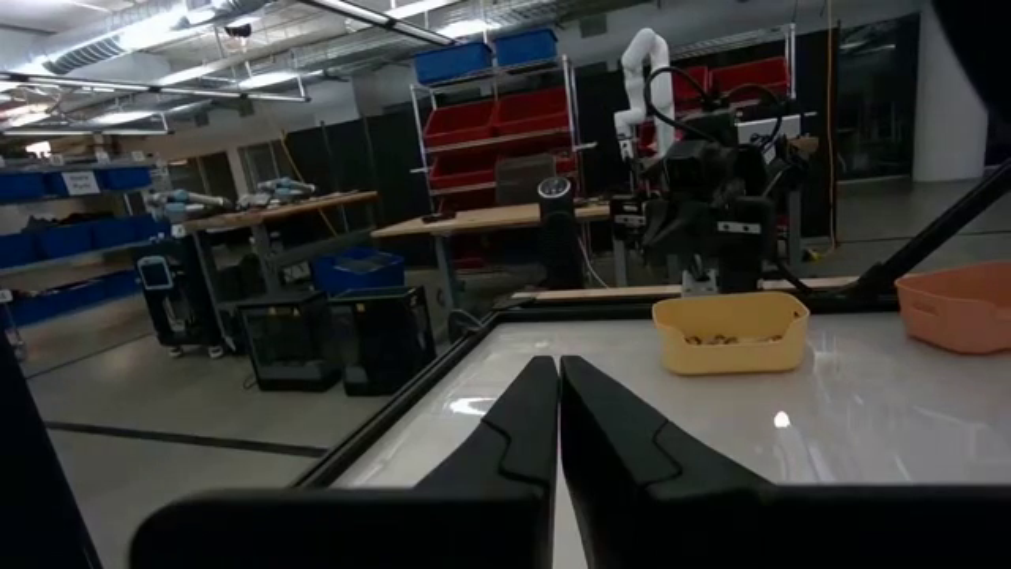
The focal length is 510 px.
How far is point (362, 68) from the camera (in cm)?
474.1
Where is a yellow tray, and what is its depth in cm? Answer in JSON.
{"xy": [755, 315], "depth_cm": 58.9}
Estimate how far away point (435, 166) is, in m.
4.071
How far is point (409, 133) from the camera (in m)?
4.382
